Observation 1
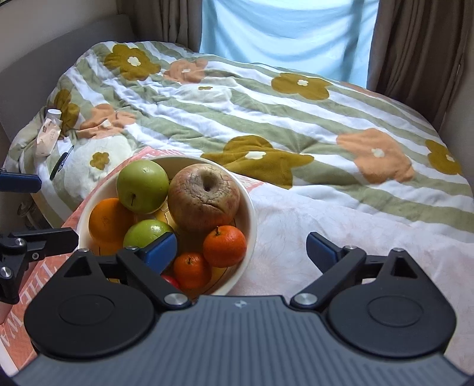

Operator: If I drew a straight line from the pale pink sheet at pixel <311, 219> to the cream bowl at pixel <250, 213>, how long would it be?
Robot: Around 8.4 centimetres, point to point.
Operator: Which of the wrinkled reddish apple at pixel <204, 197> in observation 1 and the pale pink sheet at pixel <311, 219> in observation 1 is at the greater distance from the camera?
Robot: The pale pink sheet is more distant.
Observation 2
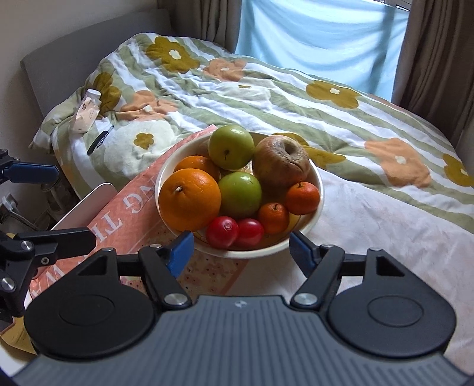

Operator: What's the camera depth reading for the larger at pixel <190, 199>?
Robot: Close to 18.7 centimetres.
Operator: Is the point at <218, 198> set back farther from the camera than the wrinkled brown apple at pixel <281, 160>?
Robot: No
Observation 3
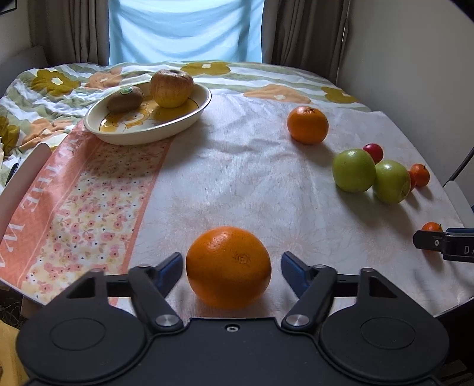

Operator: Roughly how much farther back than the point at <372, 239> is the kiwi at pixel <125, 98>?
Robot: 10.4 centimetres more distance.
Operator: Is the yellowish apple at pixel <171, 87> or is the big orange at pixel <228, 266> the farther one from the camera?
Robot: the yellowish apple
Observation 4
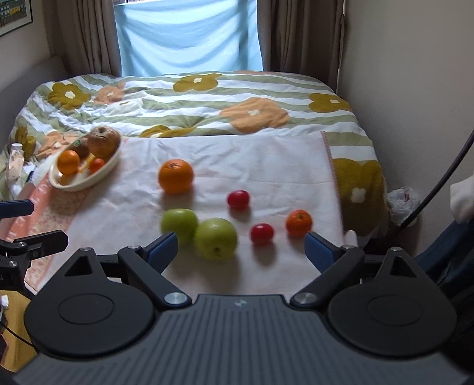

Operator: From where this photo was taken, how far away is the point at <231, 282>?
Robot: Around 25.6 centimetres.
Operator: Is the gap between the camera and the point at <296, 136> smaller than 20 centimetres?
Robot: No
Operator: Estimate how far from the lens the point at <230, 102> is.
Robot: Roughly 98.1 centimetres.
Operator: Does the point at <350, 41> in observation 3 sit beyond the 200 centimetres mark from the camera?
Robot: No
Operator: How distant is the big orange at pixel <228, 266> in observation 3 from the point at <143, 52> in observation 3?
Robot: roughly 173.4 centimetres
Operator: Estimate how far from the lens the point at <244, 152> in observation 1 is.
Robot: It's 59.5 centimetres away.
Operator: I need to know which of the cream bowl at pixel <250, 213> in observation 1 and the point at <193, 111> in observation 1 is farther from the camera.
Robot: The point at <193, 111> in observation 1 is further.
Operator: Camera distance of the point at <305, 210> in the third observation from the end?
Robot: Estimated at 22.5 centimetres.
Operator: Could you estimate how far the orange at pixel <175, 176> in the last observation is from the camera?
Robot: The camera is 33.5 centimetres from the orange at pixel <175, 176> in the last observation.
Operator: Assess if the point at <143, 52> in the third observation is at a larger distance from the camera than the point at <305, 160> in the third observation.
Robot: Yes
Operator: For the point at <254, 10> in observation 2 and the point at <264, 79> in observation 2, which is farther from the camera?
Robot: The point at <254, 10> in observation 2, I'd say.
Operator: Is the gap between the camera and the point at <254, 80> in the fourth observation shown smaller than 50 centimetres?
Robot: No
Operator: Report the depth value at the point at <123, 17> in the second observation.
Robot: Roughly 93.1 centimetres from the viewpoint.
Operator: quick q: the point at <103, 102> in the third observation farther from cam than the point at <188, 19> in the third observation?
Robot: No
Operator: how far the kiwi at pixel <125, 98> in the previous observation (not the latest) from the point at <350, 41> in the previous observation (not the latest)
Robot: Looks like 146.0 centimetres.
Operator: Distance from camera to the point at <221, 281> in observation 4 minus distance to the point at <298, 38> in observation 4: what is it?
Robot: Just about -94.4 centimetres.
